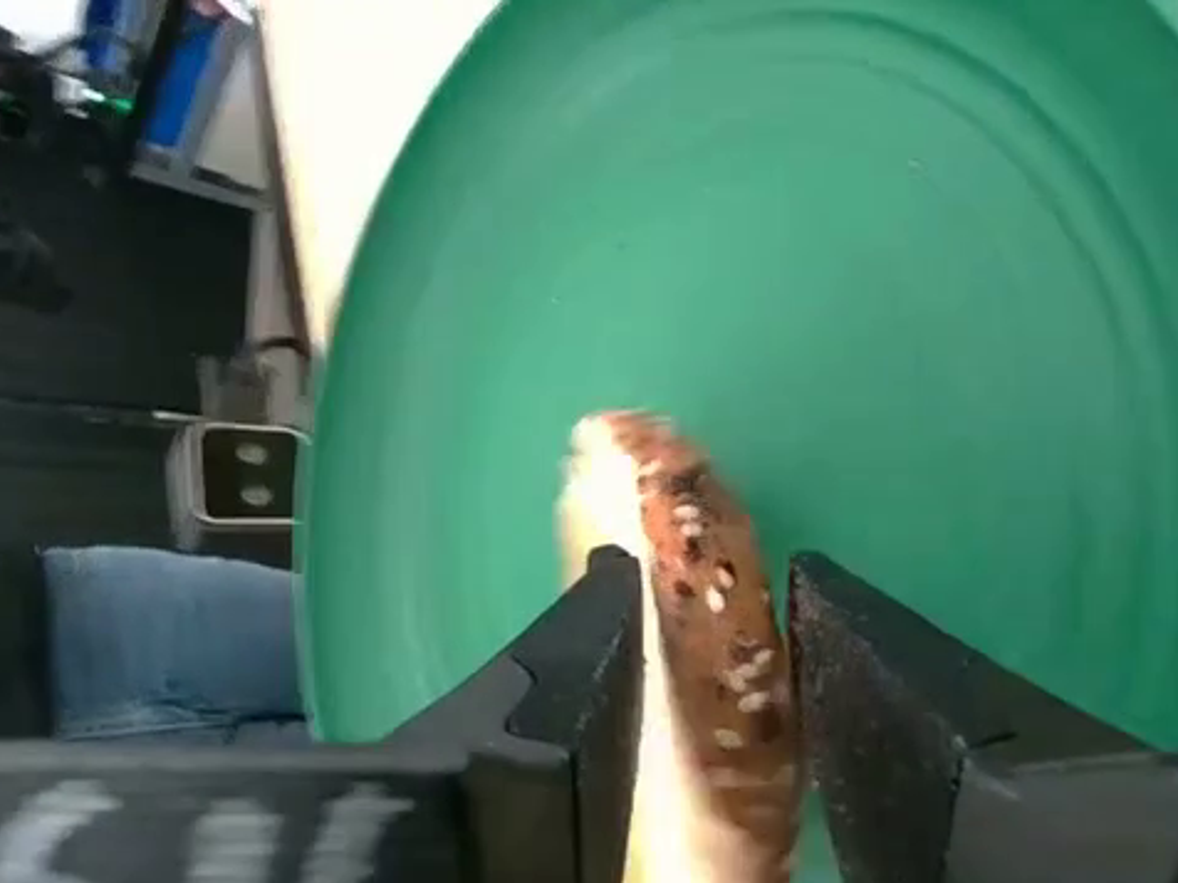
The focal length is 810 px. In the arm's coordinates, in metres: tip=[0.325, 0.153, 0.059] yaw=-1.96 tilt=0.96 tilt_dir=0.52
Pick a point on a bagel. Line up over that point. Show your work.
Bagel: at (694, 622)
Going straight down, the gripper lands at: (925, 587)
Error right in the picture ≈ 0.007 m, after correcting for the viewing angle (in raw pixels, the point is left of the landing spot)
Error up in the picture ≈ -0.004 m
Picture right, in the arm's axes = (cos(yaw), sin(yaw)) = (cos(-1.96), sin(-1.96)) = (-0.379, -0.925)
Picture up, in the arm's axes = (-sin(yaw), cos(yaw)) = (0.925, -0.379)
Move = error right × picture right + error up × picture up = 0.007 × (-0.379, -0.925) + (-0.004) × (0.925, -0.379) = (-0.006, -0.005) m
Target = tip + move = (0.325, 0.153) + (-0.006, -0.005) = (0.319, 0.148) m
Length of the move = √((-0.006)² + (-0.005)²) = 0.008 m
Lined up before the move (within 0.02 m)? 0.008 < 0.02, so yes
